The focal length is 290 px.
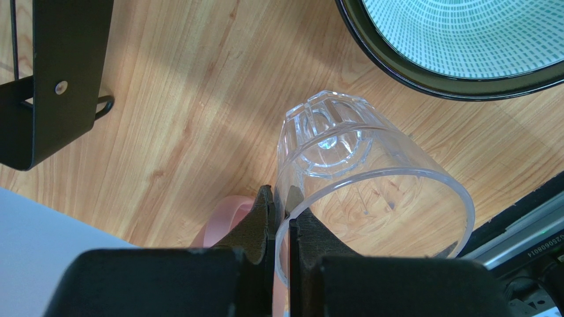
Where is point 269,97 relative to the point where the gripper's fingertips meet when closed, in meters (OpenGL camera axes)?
(-0.011, 0.063, -0.051)

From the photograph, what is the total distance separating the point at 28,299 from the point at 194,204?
0.199 meters

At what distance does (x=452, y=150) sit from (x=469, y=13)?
0.105 m

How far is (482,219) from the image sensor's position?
0.237 meters

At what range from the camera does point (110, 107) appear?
21.4 cm

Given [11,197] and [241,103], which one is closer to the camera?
[241,103]

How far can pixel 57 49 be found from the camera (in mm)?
135

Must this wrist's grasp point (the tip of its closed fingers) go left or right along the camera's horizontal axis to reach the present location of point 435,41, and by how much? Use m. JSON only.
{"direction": "right", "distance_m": 0.065}

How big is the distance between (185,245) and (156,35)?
207 mm

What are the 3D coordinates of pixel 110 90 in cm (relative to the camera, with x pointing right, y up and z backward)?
(-13.0, 5.2, -21.1)

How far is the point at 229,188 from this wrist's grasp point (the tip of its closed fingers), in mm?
112

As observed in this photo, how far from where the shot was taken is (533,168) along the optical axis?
20.5 centimetres

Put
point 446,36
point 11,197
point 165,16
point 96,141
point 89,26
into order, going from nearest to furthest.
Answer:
point 446,36
point 89,26
point 165,16
point 96,141
point 11,197

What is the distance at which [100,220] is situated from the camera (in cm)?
29.4

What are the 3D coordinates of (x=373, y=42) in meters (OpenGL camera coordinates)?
(0.034, 0.047, -0.112)

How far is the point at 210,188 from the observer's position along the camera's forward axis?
0.253 meters

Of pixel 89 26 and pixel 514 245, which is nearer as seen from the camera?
pixel 89 26

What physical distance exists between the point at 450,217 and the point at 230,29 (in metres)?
0.163

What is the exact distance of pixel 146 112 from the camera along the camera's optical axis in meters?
0.218

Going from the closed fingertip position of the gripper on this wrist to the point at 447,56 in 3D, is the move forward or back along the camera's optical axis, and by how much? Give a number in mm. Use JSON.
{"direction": "back", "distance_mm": 33}

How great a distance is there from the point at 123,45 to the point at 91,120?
0.185 feet

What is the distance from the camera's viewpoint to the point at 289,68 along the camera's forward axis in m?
0.187

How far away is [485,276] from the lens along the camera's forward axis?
0.032 meters

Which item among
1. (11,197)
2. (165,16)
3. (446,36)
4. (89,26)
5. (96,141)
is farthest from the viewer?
(11,197)

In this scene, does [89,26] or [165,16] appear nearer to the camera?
[89,26]

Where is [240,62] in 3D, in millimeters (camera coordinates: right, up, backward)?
(-30, 66, -189)

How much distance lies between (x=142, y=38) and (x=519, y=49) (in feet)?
0.676
